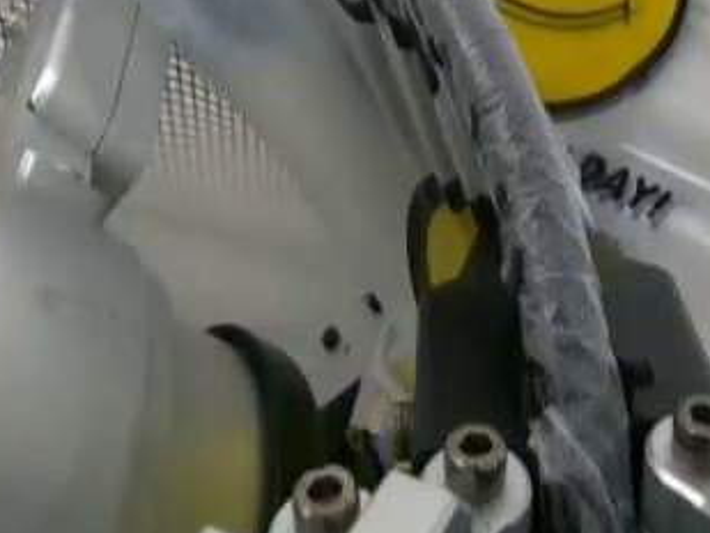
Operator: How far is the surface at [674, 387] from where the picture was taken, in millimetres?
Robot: 86
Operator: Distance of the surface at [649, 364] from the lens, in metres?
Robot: 0.090
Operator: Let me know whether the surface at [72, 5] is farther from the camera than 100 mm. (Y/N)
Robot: Y
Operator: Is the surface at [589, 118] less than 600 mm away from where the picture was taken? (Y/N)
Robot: Y
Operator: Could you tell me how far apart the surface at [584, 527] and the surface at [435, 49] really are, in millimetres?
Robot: 63
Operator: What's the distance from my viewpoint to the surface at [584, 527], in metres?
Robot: 0.084
